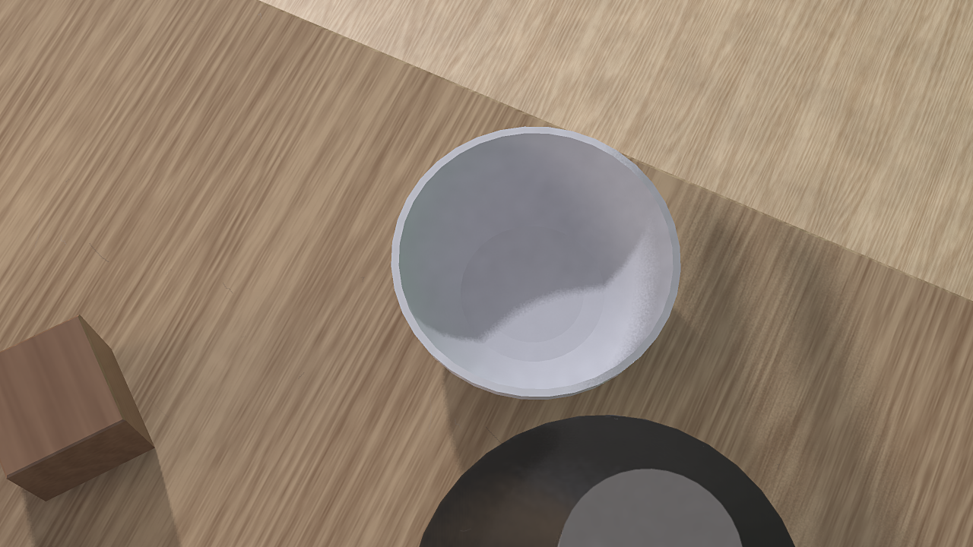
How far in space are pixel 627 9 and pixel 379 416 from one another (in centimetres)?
111.4

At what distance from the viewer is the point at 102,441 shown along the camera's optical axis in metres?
0.496

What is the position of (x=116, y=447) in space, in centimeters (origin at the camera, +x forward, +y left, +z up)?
(51.0, 14.4, -6.8)

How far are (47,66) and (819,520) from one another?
0.391m

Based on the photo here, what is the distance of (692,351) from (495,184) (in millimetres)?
108

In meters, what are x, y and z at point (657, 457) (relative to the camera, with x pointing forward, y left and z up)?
(0.268, -0.035, -0.038)

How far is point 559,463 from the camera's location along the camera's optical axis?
10.56 inches

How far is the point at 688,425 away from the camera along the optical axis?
1.761 feet

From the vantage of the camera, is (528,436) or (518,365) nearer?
(528,436)

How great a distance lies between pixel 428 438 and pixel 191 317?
0.114 metres

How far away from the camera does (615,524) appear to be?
0.213 m

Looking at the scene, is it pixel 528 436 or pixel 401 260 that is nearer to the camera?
pixel 528 436

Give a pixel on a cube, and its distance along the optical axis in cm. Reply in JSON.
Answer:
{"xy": [65, 411], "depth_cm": 49.0}

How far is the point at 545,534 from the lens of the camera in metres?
0.242

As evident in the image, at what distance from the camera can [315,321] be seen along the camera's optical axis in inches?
21.74

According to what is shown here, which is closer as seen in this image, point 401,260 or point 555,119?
point 401,260

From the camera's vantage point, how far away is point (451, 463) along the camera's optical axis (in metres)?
0.531

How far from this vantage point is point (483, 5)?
1.567m
